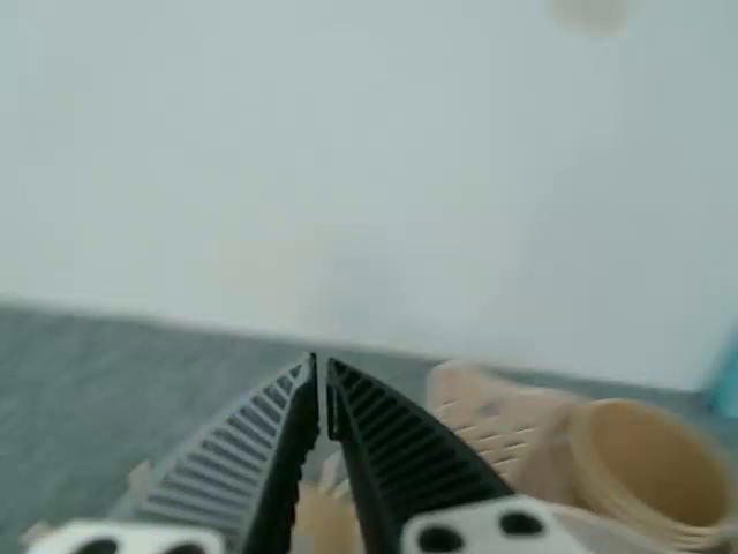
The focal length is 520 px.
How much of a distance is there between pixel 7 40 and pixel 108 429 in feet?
0.891

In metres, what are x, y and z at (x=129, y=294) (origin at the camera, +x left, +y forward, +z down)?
(0.214, 0.470, 0.014)

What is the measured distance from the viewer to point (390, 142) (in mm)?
402

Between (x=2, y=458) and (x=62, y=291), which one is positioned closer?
(x=2, y=458)

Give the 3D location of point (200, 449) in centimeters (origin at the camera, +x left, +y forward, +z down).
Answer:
(2.9, 9.0, 2.9)

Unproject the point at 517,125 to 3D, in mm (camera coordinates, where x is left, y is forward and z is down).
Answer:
(-115, 402, -118)

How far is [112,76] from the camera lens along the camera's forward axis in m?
0.358

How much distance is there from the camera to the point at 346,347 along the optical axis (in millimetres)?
523

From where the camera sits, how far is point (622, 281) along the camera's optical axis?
1.651ft

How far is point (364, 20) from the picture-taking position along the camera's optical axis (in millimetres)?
347

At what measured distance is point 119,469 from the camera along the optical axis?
1.155 feet

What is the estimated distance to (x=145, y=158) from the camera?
0.394 m

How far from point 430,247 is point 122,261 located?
0.880ft

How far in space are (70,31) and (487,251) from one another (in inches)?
14.15

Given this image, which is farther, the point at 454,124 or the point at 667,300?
the point at 667,300

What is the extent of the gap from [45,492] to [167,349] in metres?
0.147

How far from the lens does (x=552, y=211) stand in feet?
1.493

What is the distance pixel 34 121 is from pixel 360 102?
9.22 inches

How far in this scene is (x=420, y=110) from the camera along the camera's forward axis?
38.8 cm

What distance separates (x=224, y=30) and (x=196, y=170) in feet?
0.347
